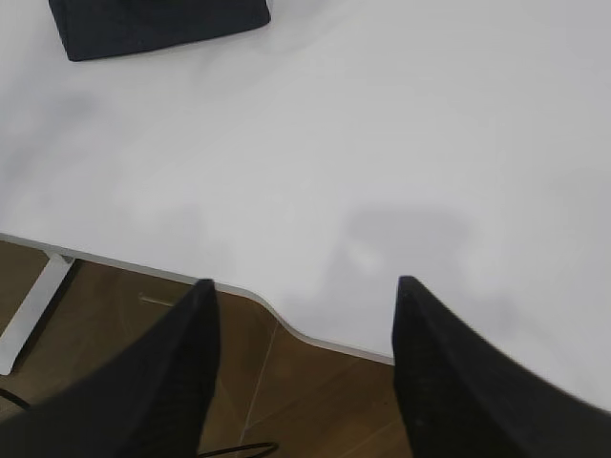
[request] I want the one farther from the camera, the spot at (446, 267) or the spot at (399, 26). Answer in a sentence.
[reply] The spot at (399, 26) is more distant.
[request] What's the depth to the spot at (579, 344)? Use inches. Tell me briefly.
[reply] Close to 13.3 inches.
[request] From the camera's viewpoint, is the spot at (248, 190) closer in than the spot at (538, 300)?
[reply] no
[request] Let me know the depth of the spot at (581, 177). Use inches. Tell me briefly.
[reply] Roughly 16.6 inches from the viewpoint.
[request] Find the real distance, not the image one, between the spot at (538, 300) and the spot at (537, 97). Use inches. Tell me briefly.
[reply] Roughly 8.9 inches in a straight line.
